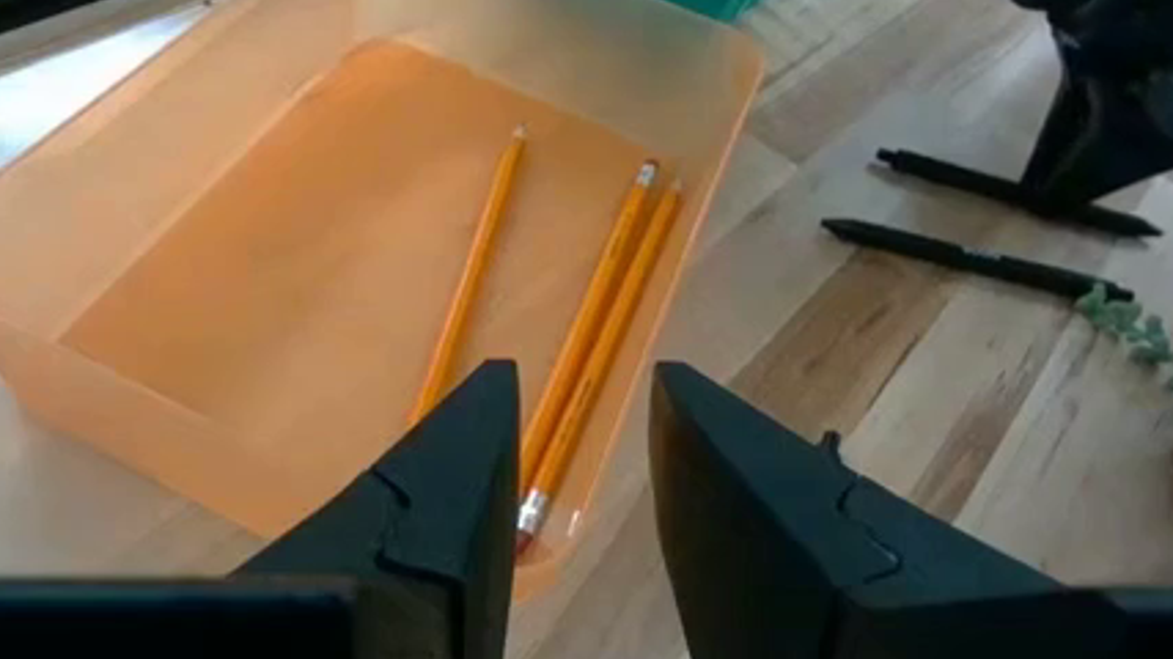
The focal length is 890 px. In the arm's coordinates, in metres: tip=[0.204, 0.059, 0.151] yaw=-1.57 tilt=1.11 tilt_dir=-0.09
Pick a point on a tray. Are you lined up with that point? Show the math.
Tray: pixel (130, 163)
Spot straight below the gripper: below the image
Gap right in the image ≈ -0.119 m
Gap up in the image ≈ 0.163 m
Image right, in the arm's axes = (cos(yaw), sin(yaw)) = (cos(-1.57), sin(-1.57)) = (0.001, -1.000)
Image up, in the arm's axes = (-sin(yaw), cos(yaw)) = (1.000, 0.001)
Move = gap right × image right + gap up × image up = -0.119 × (0.001, -1.000) + 0.163 × (1.000, 0.001) = (0.163, 0.119) m
Goal = tip + move = (0.204, 0.059) + (0.163, 0.119) = (0.367, 0.178) m
Length of the move = √(0.163² + 0.119²) = 0.202 m
Lined up (within 0.02 m)? 0.202 ≥ 0.02, so no
